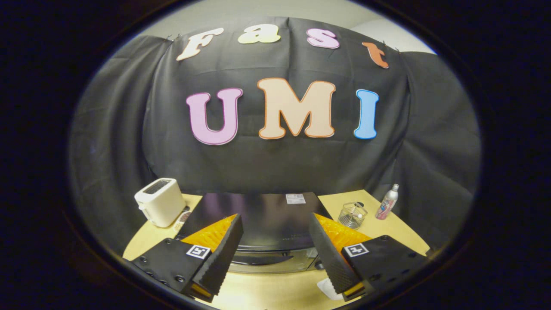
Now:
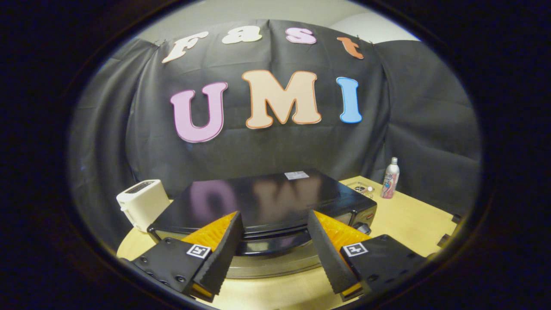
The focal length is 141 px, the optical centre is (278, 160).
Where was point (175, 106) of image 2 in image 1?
[191, 107]
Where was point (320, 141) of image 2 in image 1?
[329, 154]
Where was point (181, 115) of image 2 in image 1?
[197, 117]
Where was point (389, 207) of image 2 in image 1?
[380, 227]
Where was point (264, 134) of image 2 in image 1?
[276, 144]
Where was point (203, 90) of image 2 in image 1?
[218, 95]
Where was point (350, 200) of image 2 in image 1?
hidden
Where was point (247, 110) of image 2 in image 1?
[261, 119]
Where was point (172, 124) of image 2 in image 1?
[188, 124]
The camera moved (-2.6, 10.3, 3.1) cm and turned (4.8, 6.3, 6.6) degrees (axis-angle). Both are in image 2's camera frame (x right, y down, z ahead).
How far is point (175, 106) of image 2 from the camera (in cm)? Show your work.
Match in image 1: (191, 107)
Lens distortion: too large to triangulate
Estimated depth ≈ 48.4 cm
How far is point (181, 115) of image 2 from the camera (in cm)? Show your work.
Match in image 1: (197, 117)
Lens distortion: too large to triangulate
Estimated depth ≈ 50.2 cm
